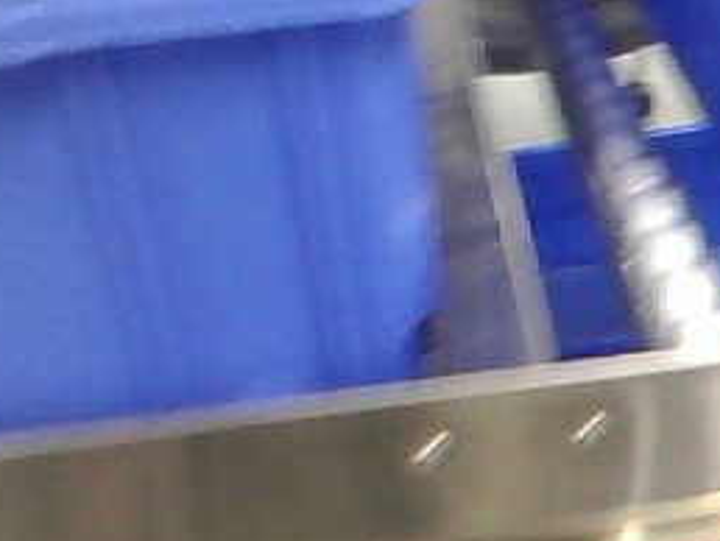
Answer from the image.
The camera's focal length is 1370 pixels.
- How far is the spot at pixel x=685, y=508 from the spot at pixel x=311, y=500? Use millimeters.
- 140 millimeters.
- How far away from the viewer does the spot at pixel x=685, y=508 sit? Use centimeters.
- 50.5 centimeters.
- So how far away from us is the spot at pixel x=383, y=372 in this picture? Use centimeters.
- 49.4 centimeters.
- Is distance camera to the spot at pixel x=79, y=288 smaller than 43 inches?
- Yes.
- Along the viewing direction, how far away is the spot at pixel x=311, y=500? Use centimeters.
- 49.2 centimeters.
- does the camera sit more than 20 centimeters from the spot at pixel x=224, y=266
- Yes.
